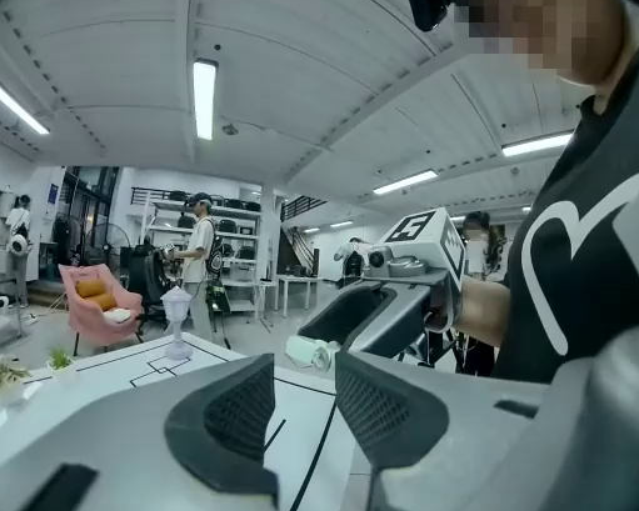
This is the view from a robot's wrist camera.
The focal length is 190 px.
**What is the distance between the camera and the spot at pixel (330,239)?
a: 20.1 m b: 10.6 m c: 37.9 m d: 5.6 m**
d

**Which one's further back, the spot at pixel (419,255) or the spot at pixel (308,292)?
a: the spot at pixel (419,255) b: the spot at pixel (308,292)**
b

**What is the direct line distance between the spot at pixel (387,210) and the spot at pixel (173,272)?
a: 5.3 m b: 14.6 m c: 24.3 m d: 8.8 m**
a

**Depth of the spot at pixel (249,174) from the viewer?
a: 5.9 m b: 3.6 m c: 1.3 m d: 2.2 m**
b

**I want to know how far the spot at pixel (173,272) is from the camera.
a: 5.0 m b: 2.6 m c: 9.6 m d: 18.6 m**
b

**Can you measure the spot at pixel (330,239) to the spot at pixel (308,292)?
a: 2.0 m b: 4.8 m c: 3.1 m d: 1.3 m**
a

